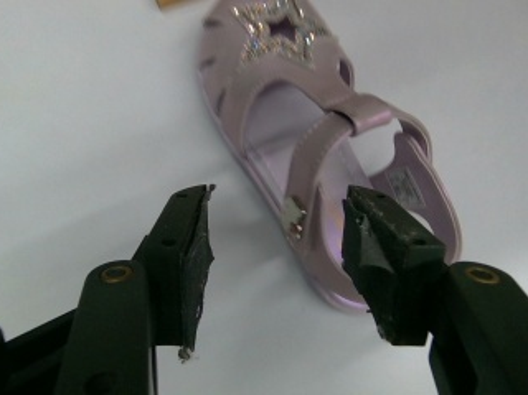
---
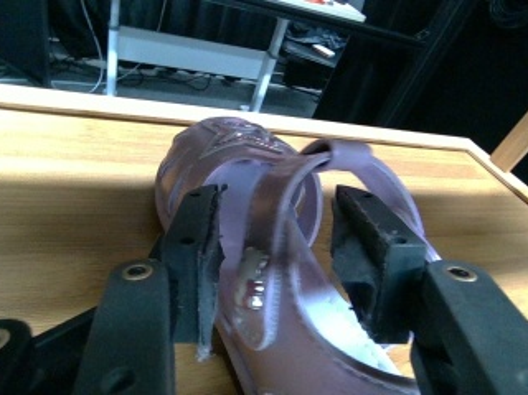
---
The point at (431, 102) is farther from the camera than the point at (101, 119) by 1.06 m.
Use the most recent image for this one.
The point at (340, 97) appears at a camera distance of 1.78 m.
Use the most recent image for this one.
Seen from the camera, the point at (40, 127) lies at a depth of 0.19 m.
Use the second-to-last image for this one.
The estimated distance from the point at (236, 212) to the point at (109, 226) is 0.07 m.
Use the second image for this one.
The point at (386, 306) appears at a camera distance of 0.08 m.
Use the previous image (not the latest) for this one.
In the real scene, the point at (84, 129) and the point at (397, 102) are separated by 0.18 m, point to point.
